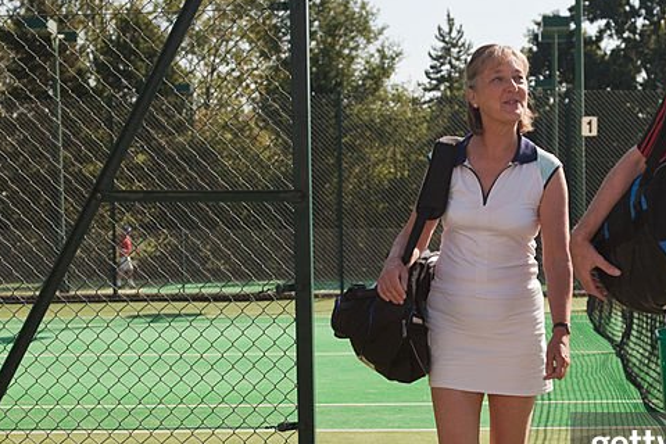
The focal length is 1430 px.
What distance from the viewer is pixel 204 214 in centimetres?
2609

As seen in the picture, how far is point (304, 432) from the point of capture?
5349 millimetres

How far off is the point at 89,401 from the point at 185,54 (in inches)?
349

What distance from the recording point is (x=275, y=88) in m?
20.7

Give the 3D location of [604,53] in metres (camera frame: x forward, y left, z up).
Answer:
(56.81, -10.82, 6.73)

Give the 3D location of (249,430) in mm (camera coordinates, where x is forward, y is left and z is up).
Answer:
(9697, 571, -1420)

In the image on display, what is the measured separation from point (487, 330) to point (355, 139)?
2101cm

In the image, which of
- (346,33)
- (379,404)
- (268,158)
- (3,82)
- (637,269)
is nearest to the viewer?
(637,269)

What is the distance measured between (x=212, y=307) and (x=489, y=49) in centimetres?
1944

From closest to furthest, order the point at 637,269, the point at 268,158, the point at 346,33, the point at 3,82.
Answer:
the point at 637,269 → the point at 268,158 → the point at 3,82 → the point at 346,33

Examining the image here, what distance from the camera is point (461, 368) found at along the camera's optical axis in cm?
482

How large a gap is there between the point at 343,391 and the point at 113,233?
9883 mm

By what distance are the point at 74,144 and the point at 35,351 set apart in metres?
9.26

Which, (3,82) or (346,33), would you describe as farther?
(346,33)

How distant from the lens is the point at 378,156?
1018 inches

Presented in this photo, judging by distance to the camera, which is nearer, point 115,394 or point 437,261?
point 437,261

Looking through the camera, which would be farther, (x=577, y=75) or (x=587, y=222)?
(x=577, y=75)

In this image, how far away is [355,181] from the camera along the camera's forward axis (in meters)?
25.8

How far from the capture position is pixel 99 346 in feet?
57.8

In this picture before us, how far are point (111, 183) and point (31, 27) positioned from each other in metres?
16.5

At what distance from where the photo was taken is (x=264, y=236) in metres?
26.3

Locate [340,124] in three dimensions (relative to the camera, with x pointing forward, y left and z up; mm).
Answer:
(24444, -137, 1658)

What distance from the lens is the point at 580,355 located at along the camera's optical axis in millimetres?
14005
